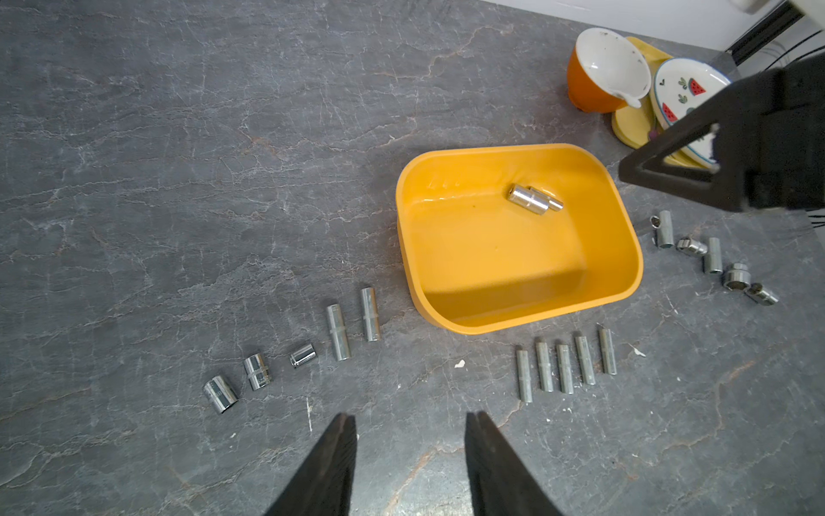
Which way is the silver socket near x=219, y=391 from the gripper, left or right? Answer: Looks like left.
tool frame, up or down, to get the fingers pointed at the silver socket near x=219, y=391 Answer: To aim directly at the silver socket near x=219, y=391, the end effector must shift, in its own frame, down.
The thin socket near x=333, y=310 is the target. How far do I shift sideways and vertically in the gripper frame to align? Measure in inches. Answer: In the gripper frame, pointing the fingers straight at the thin socket near x=333, y=310 calls for a shift of 2.8 in to the left and 2.9 in down.
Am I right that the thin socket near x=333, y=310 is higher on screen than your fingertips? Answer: Yes.
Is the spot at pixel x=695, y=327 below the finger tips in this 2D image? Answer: No.
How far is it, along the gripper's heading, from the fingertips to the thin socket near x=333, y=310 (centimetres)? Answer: The thin socket near x=333, y=310 is 15.8 cm ahead.
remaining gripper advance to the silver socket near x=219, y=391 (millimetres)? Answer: The silver socket near x=219, y=391: 101 mm.
